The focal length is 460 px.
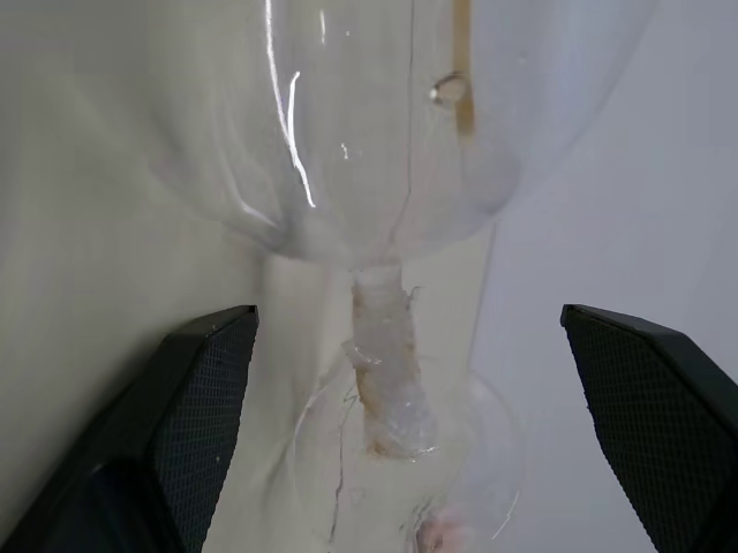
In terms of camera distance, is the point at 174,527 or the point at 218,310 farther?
the point at 218,310

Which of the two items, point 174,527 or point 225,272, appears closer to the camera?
point 174,527

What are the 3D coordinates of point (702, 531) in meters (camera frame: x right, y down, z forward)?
(0.046, 0.035, 0.062)

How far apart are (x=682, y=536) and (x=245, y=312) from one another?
0.077 meters

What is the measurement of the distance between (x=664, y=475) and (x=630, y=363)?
0.018 m

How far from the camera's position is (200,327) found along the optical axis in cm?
7.5

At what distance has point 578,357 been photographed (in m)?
0.098

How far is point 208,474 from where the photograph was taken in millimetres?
73

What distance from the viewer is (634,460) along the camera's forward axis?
7.5 cm

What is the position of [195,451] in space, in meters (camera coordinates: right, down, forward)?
(-0.026, 0.026, 0.069)

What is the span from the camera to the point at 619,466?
3.16 inches

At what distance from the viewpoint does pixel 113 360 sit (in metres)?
0.080

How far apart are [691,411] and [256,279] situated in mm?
88

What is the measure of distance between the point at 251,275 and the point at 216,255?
1.2cm

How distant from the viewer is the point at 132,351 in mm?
81

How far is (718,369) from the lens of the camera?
67mm

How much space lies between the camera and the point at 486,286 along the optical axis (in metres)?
0.514

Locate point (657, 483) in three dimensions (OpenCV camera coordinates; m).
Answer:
(0.045, 0.032, 0.070)
